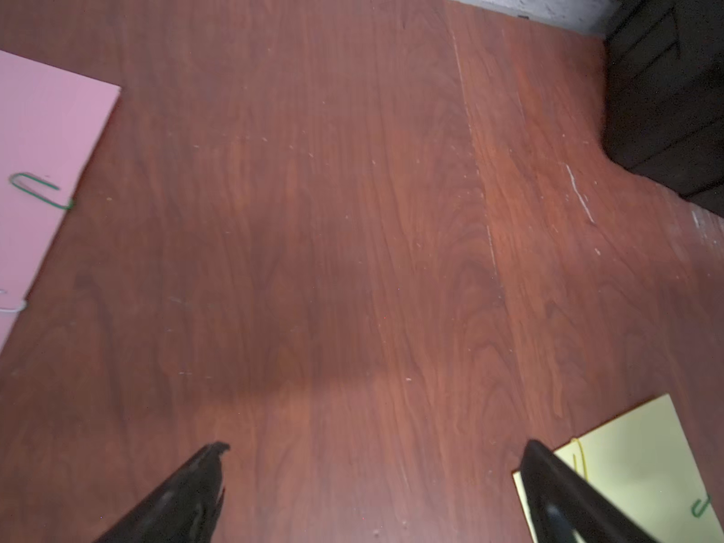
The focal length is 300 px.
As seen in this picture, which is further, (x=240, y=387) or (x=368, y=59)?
(x=368, y=59)

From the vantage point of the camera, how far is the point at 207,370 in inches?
6.56

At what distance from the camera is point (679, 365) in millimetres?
236

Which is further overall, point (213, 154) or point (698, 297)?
point (698, 297)

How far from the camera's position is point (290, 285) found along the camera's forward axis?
0.19 metres

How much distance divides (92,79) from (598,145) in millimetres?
402

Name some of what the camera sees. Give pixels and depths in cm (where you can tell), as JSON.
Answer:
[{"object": "black toolbox", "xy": [698, 93], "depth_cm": 21.0}, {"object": "pink sheet", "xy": [8, 141]}]

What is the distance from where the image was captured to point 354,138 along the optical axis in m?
0.23

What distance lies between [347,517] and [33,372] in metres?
0.17

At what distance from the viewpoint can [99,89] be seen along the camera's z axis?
0.642ft

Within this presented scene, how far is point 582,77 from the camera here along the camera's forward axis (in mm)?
310

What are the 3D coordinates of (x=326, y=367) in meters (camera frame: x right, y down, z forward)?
(-0.021, 0.053, 0.180)

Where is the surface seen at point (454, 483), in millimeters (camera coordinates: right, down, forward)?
(55, 118, 176)

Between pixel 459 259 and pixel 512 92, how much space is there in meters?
0.17

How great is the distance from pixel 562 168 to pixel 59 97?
0.36 m

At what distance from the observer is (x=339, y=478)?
16.5 centimetres

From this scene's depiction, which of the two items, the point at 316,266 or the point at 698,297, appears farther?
the point at 698,297

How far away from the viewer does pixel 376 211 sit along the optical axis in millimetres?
215
